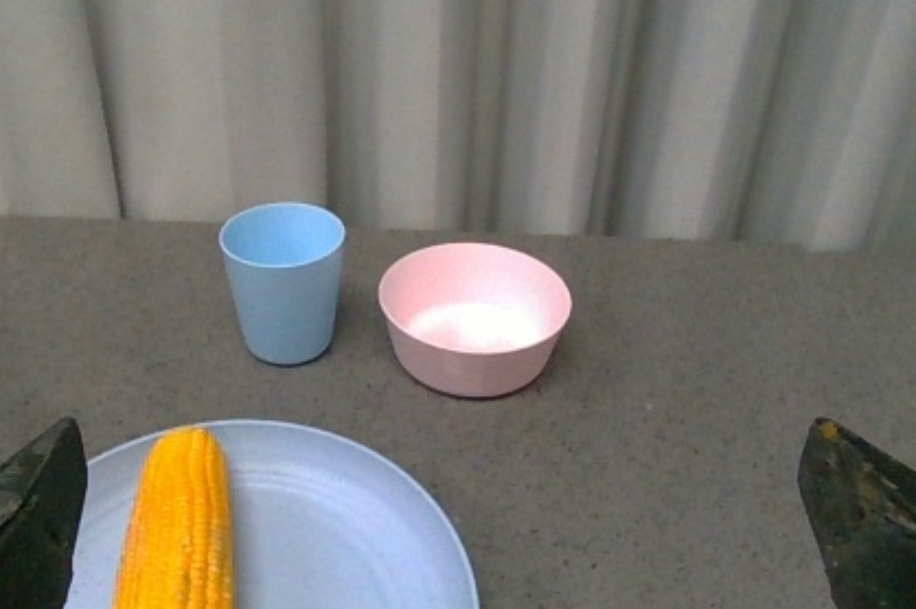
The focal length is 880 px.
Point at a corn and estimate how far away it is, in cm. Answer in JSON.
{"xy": [174, 588], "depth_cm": 36.0}
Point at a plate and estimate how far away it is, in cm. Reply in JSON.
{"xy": [353, 588], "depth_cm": 40.9}
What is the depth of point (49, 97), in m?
0.677
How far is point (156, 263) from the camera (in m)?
0.674
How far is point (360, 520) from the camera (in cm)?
43.9
